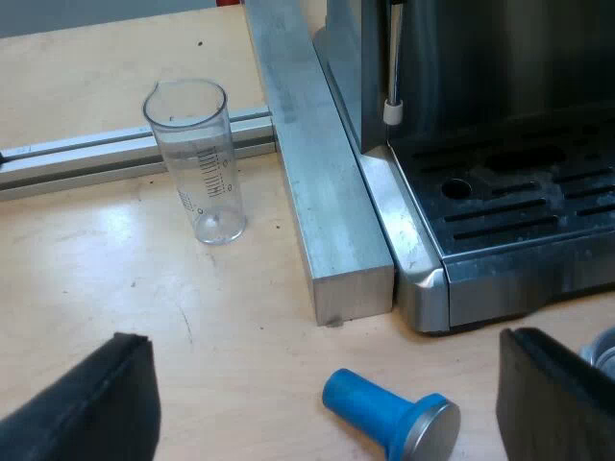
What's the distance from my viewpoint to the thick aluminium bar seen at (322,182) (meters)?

Approx. 0.401 m

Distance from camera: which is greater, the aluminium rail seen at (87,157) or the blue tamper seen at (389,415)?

The aluminium rail

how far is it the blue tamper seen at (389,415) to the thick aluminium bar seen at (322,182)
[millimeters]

Approx. 169 mm

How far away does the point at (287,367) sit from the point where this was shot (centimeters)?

Approx. 36.6 cm

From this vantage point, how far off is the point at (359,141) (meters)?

Approx. 0.416 m

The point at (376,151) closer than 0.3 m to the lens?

No

